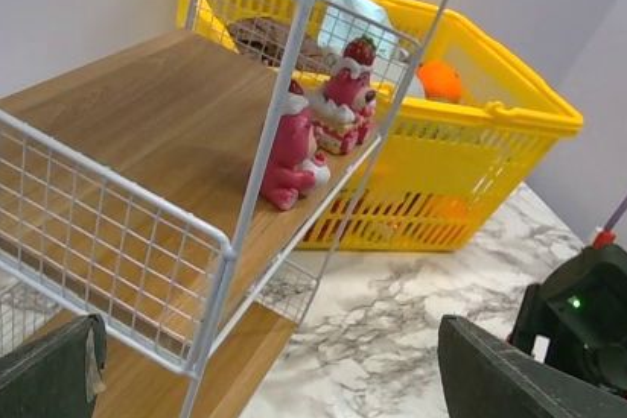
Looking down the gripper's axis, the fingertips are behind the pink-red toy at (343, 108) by 9.9 inches.
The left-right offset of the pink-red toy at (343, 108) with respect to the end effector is 1.5 inches right.
